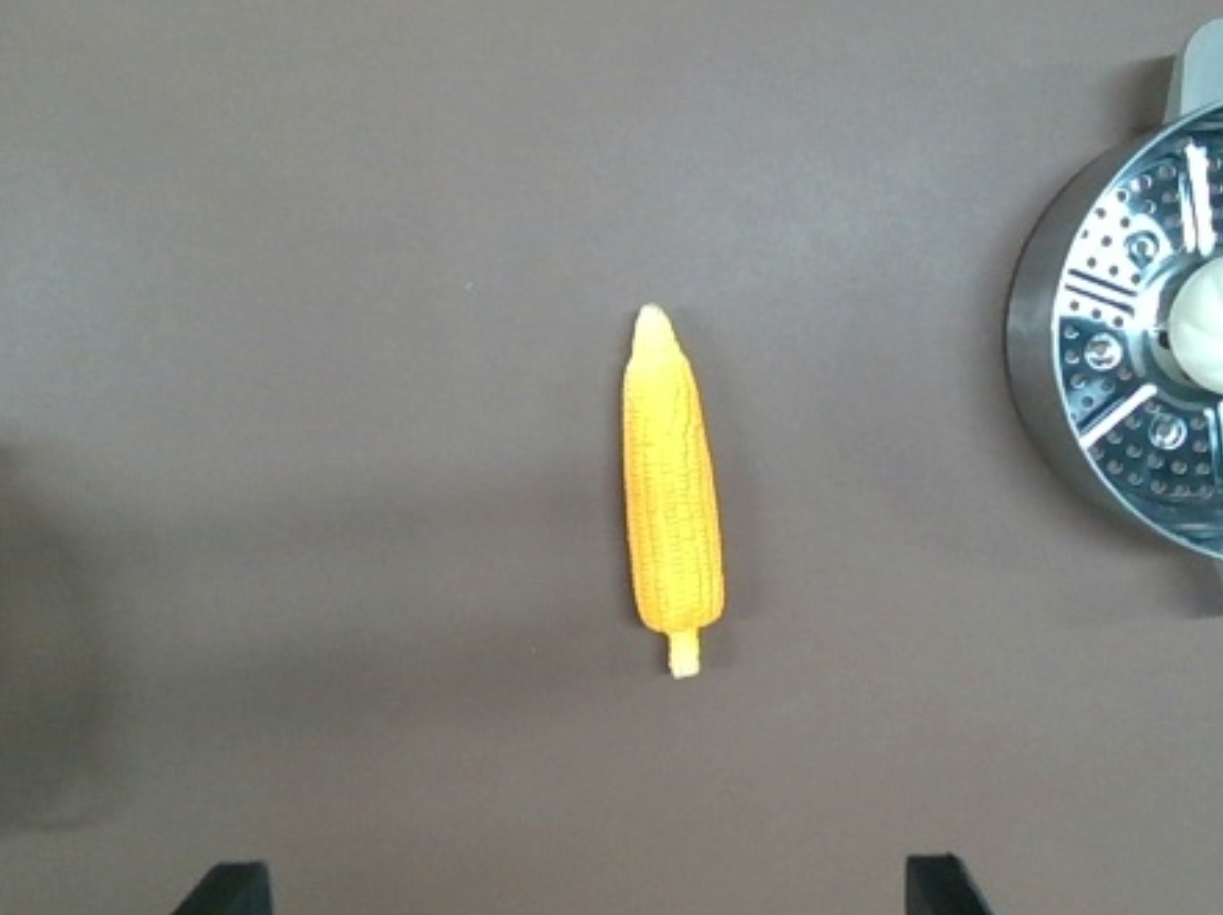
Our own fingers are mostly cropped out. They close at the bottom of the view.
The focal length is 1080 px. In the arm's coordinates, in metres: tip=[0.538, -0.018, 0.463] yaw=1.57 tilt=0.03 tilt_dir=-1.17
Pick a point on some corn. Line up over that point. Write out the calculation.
Corn: at (672, 506)
Going straight down, the gripper lands at: (660, 495)
Offset right in the picture: about 0.006 m
Offset up in the picture: about -0.006 m
Picture right, in the arm's axes = (cos(yaw), sin(yaw)) = (cos(1.57), sin(1.57)) = (0.001, 1.000)
Picture up, in the arm's axes = (-sin(yaw), cos(yaw)) = (-1.000, 0.001)
Move = offset right * picture right + offset up * picture up = 0.006 * (0.001, 1.000) + (-0.006) * (-1.000, 0.001) = (0.006, 0.006) m
Target = tip + move = (0.538, -0.018) + (0.006, 0.006) = (0.544, -0.012) m
Length of the move = sqrt(0.006^2 + 0.006^2) = 0.008 m
Lined up before moving (within 0.02 m)? 0.008 < 0.02, so yes
